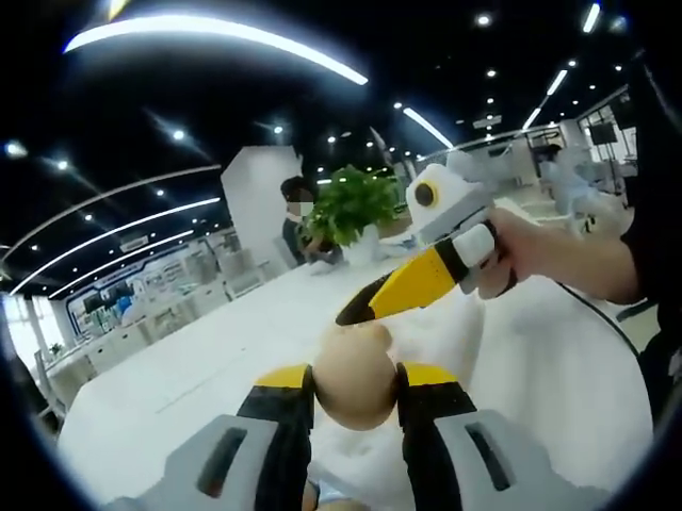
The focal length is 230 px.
camera-to-egg near <354, 375> distance - 8.8 centimetres.
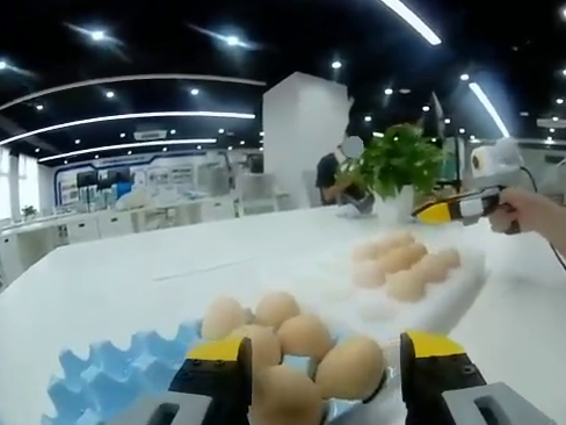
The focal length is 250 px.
camera-to-spot at <242, 41> distance - 283.1 centimetres.
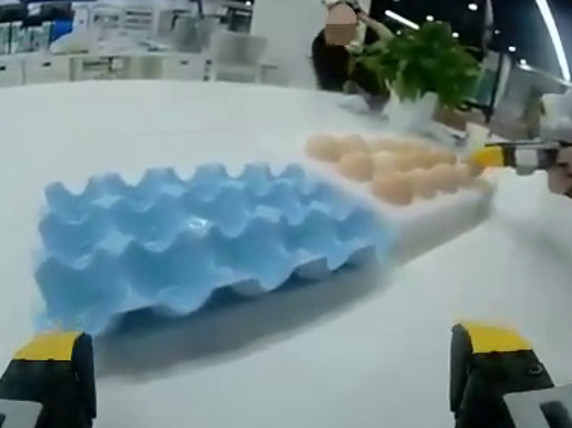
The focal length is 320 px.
camera-to-spot at <504, 294> distance - 23.3 centimetres.
